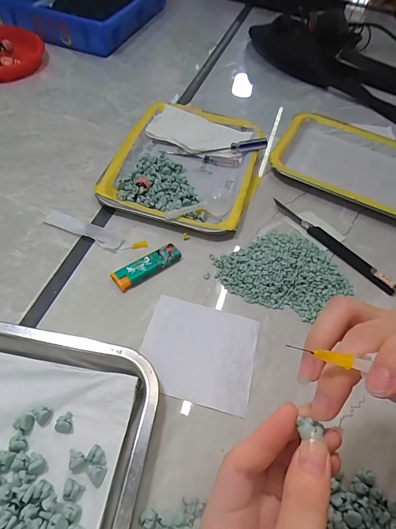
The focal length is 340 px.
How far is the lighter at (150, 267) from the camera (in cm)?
37.8
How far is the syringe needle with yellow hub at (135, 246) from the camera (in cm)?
39.0
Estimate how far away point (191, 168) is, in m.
0.47
